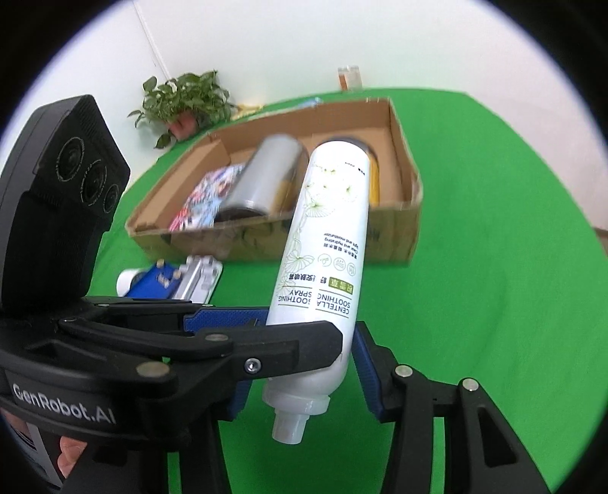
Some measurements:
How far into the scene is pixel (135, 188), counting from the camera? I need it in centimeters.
71 cm

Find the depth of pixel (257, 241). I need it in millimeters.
255 mm

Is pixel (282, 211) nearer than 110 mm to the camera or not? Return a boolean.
false

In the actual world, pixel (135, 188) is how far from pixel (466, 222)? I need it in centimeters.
102 cm

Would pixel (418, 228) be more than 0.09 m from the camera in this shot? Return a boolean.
true

